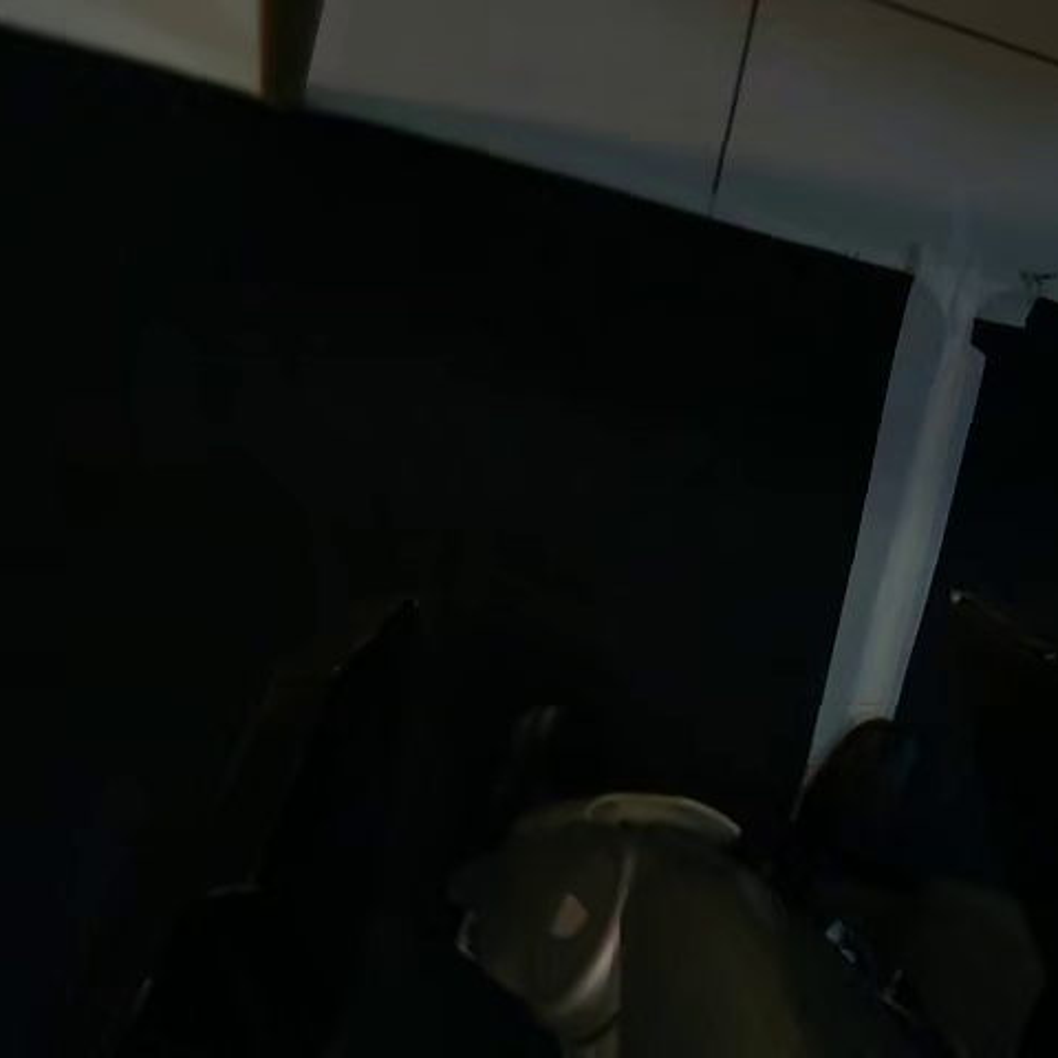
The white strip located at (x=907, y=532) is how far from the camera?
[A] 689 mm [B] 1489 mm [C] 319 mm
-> A
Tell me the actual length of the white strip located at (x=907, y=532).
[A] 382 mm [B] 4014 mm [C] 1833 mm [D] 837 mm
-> A
